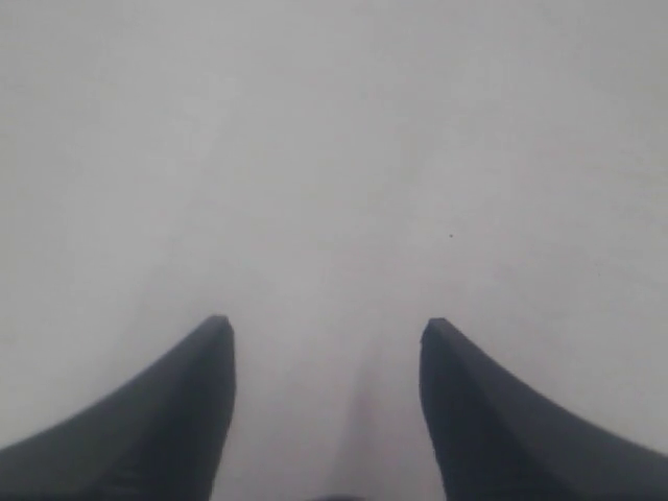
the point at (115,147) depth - 22 cm.
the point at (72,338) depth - 19 cm.
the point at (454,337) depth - 10 cm.
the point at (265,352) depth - 19 cm.
